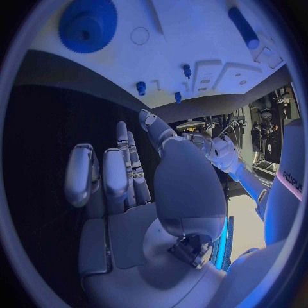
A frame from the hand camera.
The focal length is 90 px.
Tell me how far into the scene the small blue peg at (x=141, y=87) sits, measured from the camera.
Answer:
Approximately 0.164 meters.
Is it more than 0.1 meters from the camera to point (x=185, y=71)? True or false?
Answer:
True.
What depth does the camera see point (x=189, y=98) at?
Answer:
That's 0.266 meters.
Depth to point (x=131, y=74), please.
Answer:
I'd say 0.134 meters.
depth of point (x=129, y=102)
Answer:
That's 0.259 meters.
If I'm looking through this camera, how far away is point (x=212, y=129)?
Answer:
The depth is 1.331 meters.
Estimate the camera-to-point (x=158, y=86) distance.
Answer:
It's 0.170 meters away.
